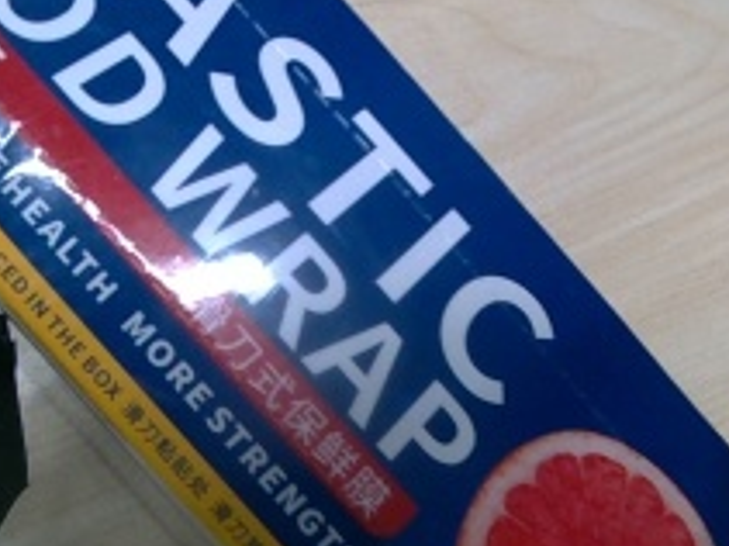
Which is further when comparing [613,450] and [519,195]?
[519,195]

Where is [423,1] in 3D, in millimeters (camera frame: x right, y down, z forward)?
(12, -55, 154)

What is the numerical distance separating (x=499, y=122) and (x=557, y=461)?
0.091 m

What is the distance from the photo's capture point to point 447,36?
15.4 centimetres

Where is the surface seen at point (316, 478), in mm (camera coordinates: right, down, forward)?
(-5, 19, 69)

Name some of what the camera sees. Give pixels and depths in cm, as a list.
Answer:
- plastic wrap box [271,253]: 7.2 cm

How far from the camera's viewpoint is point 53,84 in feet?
0.227

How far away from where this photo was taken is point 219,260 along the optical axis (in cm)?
7.0

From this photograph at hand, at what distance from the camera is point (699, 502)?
0.083m

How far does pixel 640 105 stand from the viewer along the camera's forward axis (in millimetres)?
167

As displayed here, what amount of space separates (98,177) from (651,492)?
0.213ft

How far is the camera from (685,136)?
17.0 cm

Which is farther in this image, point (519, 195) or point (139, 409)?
point (519, 195)

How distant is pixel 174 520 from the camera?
0.116 metres

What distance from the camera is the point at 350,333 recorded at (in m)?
0.073

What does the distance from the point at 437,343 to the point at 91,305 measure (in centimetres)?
3.4
